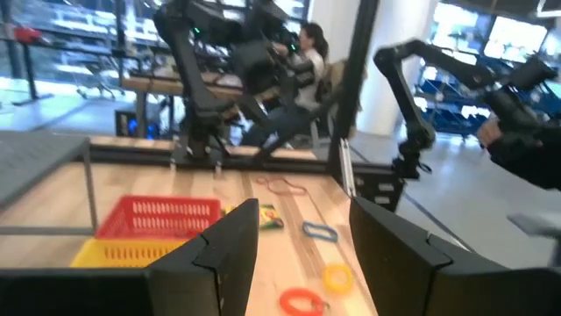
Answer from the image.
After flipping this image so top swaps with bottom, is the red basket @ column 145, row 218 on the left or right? left
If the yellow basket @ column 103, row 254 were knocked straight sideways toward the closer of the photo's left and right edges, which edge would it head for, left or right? left
